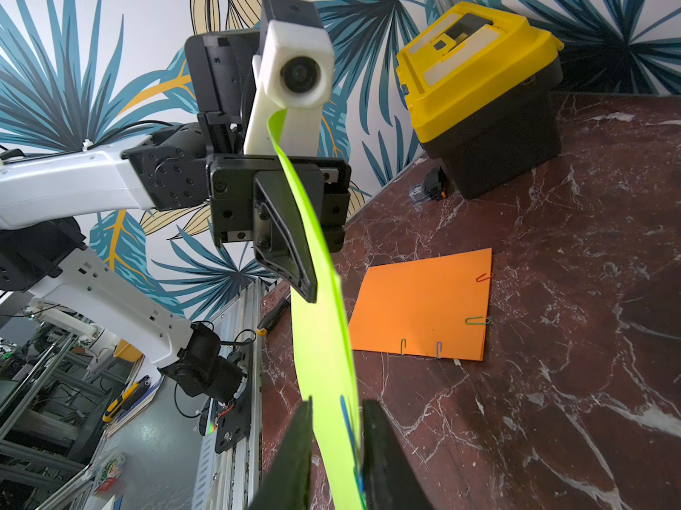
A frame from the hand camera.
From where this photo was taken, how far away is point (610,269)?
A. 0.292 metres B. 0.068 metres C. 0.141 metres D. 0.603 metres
A
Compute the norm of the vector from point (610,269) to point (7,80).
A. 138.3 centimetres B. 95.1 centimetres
B
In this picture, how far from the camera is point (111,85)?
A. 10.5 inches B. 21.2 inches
B
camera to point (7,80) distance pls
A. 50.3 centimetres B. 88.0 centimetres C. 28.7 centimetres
A
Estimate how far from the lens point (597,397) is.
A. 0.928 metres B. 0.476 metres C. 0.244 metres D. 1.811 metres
C
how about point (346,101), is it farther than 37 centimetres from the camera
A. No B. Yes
B
